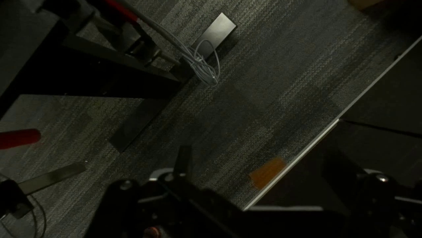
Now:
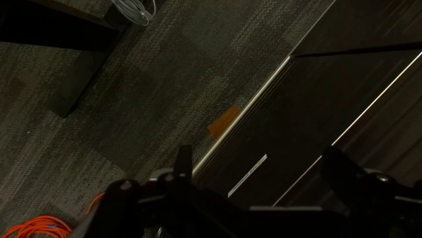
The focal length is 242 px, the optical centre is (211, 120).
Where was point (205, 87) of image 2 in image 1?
[251, 136]
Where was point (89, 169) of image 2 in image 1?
hidden
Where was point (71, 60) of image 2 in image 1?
[134, 102]
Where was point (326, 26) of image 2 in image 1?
[378, 98]
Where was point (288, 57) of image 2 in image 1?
[338, 119]
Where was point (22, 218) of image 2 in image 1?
out of view
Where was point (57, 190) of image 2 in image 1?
hidden
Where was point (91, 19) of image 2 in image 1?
[164, 74]
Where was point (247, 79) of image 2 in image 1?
[291, 133]
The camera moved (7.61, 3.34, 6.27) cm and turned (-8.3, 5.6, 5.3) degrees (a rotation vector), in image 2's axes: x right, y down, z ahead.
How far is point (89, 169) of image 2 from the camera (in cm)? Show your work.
In image 1: hidden, so can't triangulate
Estimated depth: about 91.2 cm
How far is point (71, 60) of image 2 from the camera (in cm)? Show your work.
In image 1: (134, 102)
Lens distortion: small
Without the rotation = (134, 102) rotated by (8.3, -5.6, -5.3) degrees = (102, 74)
Disparity in x = 102 - 71 = 31 px
Pixels from centre = 102 - 211 = -109 px
Depth = (focal length * move right - pixels from centre * move ahead) / disparity = (242 * 7.61 - (-109) * 6.27) / 31 = (1841.62 - (-683.43)) / 31 = 2525.05 / 31 = 81.5 cm
